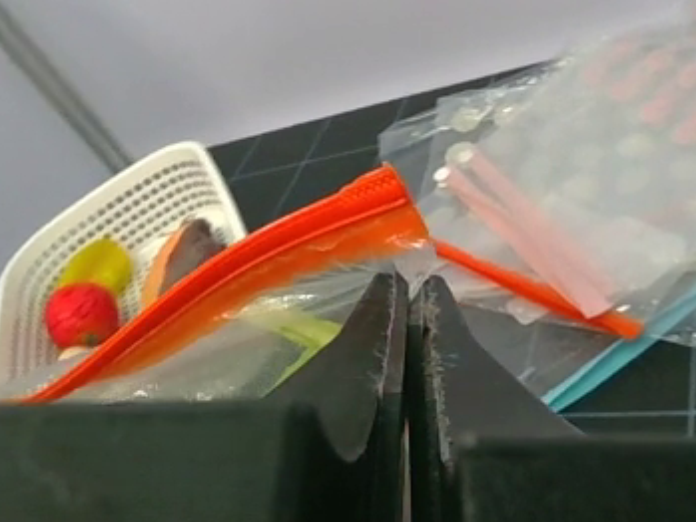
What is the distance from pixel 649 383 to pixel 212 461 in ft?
1.476

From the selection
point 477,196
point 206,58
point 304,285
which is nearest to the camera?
point 304,285

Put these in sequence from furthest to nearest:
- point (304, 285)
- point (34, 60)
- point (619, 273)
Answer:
1. point (34, 60)
2. point (619, 273)
3. point (304, 285)

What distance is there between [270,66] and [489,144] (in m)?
0.336

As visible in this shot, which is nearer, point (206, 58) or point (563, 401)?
point (563, 401)

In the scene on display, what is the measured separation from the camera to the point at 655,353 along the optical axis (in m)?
0.453

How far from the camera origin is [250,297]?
0.157 metres

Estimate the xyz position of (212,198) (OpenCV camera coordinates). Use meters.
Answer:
(-0.139, -0.066, 0.826)

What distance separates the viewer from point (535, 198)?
59.5 cm

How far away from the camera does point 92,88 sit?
1.039 meters

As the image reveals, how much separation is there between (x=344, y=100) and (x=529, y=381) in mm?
503

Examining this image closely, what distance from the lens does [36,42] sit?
3.315 ft

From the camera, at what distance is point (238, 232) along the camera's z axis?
626 mm

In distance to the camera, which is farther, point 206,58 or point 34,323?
point 206,58

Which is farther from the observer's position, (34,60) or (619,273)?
(34,60)

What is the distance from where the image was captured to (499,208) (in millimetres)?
607

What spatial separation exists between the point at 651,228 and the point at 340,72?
468 millimetres

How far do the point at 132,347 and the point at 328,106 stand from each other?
2.512 feet

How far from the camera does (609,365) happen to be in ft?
1.510

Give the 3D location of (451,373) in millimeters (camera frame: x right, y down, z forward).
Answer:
(13, 14, 97)

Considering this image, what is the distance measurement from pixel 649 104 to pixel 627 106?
20 millimetres

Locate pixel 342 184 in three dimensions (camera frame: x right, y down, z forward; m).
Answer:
(-0.005, -0.076, 0.774)

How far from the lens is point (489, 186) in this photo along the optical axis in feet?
2.076
